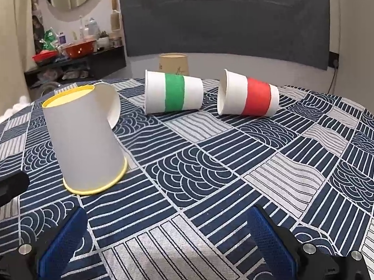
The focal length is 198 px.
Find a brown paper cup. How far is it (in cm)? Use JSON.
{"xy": [172, 64], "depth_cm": 32.2}
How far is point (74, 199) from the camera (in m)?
0.177
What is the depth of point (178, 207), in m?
0.164
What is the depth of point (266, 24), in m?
0.724
